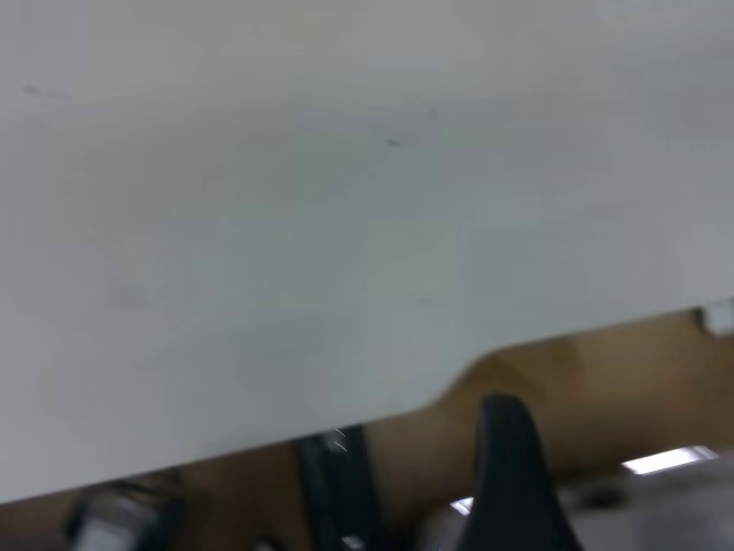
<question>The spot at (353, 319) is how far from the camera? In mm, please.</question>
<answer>408 mm.</answer>
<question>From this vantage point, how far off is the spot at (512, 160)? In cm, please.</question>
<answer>43.0 cm.</answer>
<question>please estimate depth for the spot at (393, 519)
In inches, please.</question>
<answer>15.6 in.</answer>
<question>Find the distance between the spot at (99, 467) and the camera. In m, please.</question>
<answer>0.387 m.</answer>
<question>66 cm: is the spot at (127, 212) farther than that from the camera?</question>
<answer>No.</answer>
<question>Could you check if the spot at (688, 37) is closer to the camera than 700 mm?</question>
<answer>Yes.</answer>
